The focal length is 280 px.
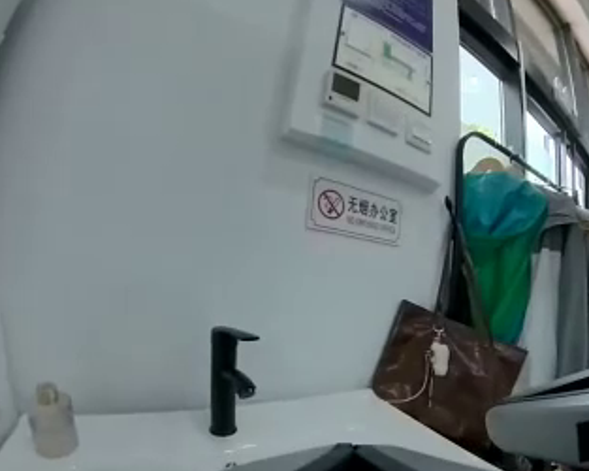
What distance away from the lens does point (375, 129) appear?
62.8cm

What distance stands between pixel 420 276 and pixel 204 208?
1.789 ft

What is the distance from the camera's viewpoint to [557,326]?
0.525m

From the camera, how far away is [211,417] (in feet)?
1.307

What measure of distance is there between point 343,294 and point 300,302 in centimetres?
10.5

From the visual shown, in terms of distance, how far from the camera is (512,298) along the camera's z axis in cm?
64.0

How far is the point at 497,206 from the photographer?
0.701 metres

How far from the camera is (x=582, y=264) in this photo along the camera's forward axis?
1.722 ft

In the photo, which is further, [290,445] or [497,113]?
[497,113]

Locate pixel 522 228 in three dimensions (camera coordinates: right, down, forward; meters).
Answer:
(0.629, -0.051, 0.659)

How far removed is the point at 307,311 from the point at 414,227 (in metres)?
0.365

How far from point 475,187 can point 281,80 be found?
0.591 meters

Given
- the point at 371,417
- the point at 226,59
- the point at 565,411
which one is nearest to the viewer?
the point at 565,411

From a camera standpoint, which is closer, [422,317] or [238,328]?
[238,328]

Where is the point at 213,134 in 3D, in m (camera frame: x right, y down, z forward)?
(-0.151, -0.189, 0.542)

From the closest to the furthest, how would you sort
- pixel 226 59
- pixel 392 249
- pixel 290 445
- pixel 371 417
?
pixel 290 445
pixel 371 417
pixel 226 59
pixel 392 249

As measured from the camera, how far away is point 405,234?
0.694 m

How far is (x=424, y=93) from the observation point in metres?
0.705

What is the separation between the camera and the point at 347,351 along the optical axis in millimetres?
599

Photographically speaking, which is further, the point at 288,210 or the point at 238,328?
the point at 288,210

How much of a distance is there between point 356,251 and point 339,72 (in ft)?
1.304

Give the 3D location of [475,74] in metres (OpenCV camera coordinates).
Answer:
(1.025, -1.039, 1.482)

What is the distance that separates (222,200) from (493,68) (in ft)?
6.543
